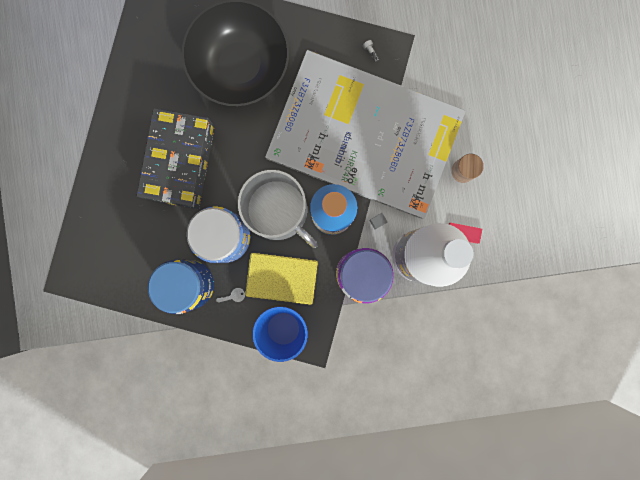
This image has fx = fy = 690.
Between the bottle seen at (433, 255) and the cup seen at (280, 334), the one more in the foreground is the bottle.
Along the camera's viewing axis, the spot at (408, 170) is 99.5 cm out.
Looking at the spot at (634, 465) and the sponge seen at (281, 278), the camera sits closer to the sponge seen at (281, 278).
